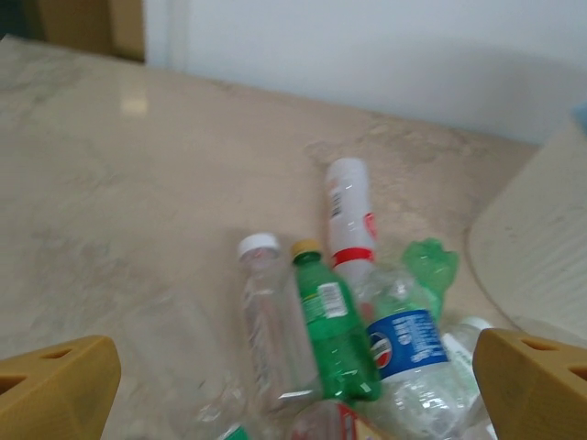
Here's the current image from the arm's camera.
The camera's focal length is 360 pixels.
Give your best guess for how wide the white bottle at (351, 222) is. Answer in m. 0.051 meters
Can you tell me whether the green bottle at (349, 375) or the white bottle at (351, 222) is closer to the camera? the green bottle
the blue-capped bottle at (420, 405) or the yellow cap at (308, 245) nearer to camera the blue-capped bottle
